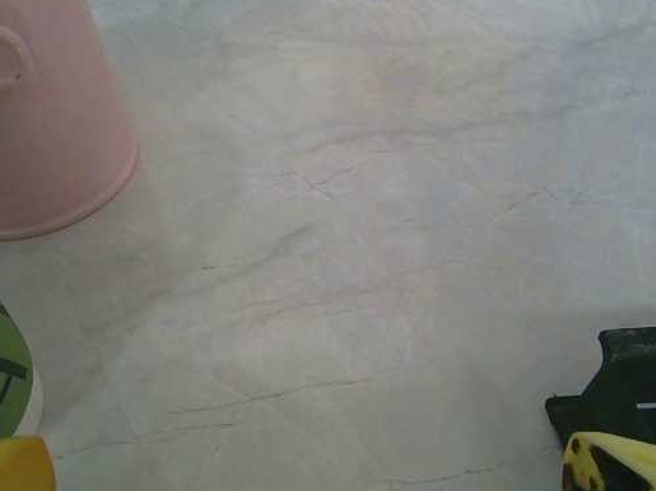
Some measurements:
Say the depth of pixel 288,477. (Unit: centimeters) 14.5 centimetres.
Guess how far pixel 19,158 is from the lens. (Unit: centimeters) 18.0 centimetres.
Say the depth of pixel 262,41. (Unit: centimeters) 31.0 centimetres.
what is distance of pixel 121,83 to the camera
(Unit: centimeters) 28.1 centimetres.
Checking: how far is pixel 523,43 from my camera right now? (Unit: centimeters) 30.7 centimetres.
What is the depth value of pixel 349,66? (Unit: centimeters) 29.1 centimetres.
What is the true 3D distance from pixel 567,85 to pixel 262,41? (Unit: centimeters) 17.1 centimetres.
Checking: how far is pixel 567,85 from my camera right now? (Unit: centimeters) 27.7 centimetres.
